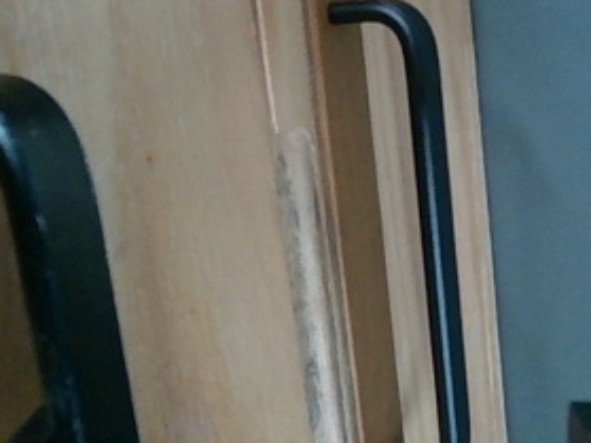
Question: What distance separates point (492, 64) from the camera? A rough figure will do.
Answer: 15 inches

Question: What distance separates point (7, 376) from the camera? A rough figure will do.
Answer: 6 inches

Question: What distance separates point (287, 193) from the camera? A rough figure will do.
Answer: 10 inches

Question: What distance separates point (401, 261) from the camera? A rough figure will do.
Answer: 12 inches

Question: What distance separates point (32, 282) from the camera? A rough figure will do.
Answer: 5 inches

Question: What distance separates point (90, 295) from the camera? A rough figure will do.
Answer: 5 inches

